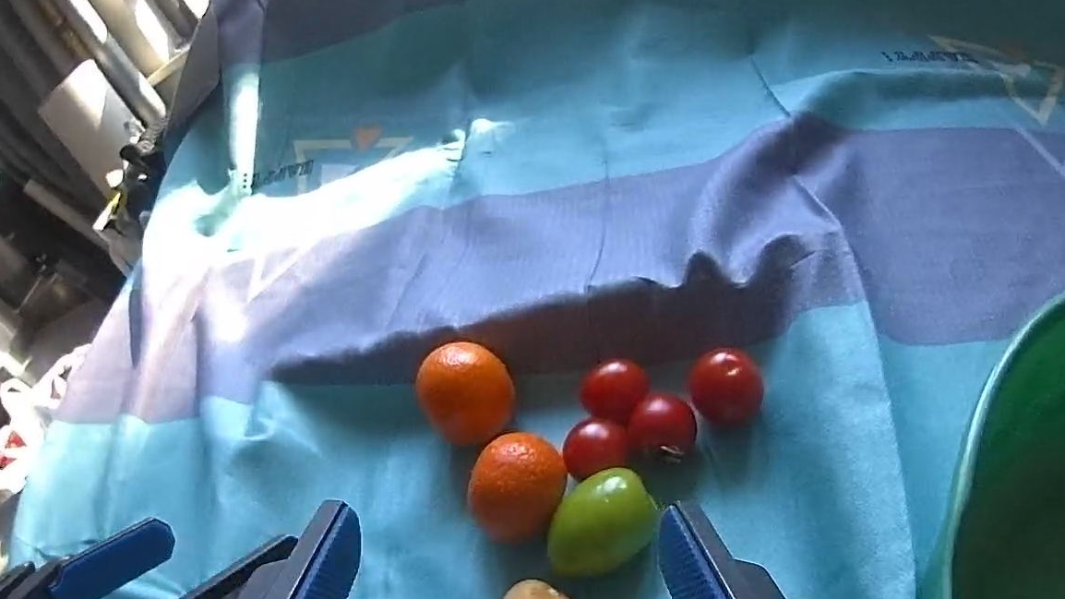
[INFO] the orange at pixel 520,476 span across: 3.4 centimeters
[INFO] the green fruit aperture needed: 4.1 centimeters
